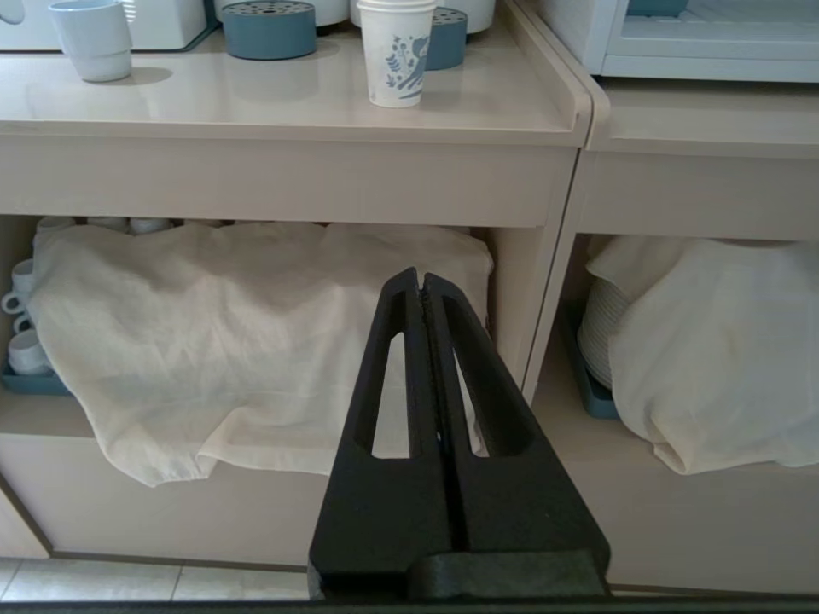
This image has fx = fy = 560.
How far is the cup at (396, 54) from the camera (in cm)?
52.4
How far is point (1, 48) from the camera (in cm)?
71.2
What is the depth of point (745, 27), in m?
0.60
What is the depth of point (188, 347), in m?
0.82
